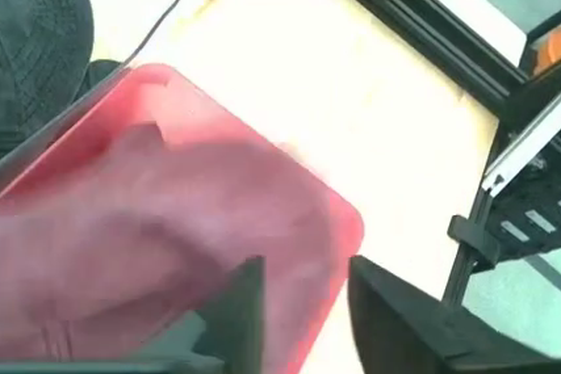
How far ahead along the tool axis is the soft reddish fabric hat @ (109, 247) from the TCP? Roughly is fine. 13 cm or so.
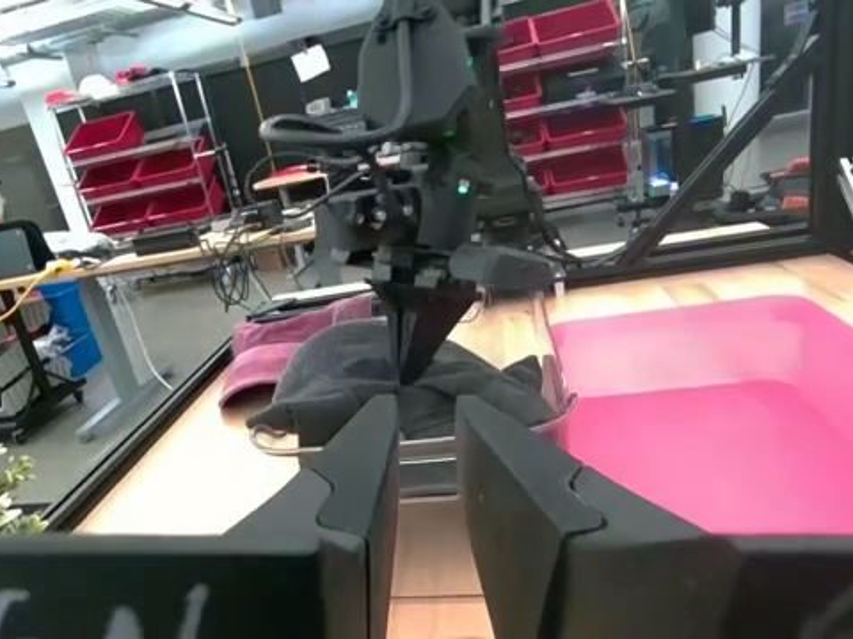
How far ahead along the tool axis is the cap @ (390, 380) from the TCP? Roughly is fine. 28 cm or so.
